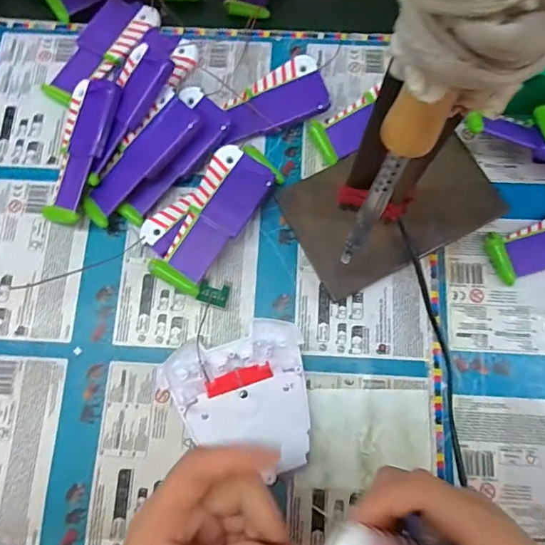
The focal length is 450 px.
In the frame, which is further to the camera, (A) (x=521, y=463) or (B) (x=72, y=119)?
(B) (x=72, y=119)

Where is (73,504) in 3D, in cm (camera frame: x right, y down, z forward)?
(-14.4, 16.8, 32.8)

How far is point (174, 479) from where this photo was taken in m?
0.22

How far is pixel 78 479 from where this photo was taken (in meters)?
0.33

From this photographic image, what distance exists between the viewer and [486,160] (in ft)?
1.24

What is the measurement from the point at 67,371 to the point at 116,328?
4.9 cm

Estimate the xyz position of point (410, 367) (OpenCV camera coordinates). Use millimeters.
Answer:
(106, 73, 344)

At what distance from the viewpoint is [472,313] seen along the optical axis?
35.1cm

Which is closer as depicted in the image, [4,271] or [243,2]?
[4,271]

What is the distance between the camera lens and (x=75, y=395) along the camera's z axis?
347 millimetres

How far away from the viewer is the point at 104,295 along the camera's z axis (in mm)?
364

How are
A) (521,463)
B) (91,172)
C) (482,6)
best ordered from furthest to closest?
(91,172), (521,463), (482,6)

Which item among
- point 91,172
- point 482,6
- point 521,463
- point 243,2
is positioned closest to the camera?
point 482,6

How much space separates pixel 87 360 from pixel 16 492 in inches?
4.08

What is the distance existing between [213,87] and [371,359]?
271mm

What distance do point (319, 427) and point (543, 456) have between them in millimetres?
163

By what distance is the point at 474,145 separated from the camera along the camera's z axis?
381 millimetres

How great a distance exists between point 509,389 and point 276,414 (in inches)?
6.99

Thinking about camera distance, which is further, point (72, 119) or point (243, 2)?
point (243, 2)

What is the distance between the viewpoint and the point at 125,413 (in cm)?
34.3

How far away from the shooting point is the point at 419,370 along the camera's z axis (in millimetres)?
343

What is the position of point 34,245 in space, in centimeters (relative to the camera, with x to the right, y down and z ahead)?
(-19.7, -2.2, 37.4)

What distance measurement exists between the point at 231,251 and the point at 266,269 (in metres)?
0.03
